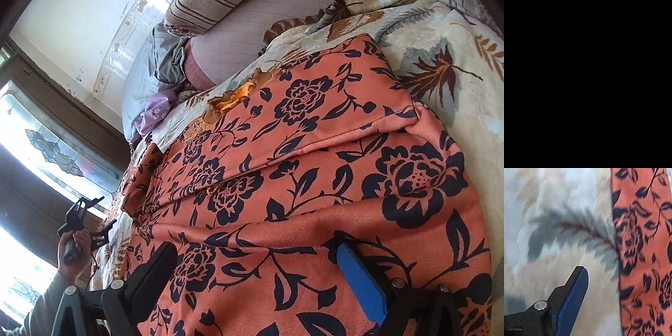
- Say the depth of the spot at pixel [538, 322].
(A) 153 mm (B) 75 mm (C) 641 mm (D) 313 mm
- (B) 75 mm
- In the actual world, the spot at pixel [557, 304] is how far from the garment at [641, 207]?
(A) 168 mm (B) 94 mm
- (A) 168 mm
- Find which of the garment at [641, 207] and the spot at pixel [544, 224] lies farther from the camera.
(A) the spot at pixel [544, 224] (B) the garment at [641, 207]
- (B) the garment at [641, 207]
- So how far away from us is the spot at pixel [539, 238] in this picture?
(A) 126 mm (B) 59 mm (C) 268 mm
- (A) 126 mm
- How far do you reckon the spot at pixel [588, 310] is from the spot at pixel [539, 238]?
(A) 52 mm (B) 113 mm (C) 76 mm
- (C) 76 mm
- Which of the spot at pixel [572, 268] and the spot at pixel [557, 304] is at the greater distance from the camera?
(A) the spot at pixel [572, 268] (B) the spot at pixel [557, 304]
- (A) the spot at pixel [572, 268]
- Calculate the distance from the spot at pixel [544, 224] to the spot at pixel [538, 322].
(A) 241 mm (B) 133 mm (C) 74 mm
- (C) 74 mm
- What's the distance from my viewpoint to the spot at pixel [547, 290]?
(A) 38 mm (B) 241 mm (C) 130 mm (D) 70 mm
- (C) 130 mm
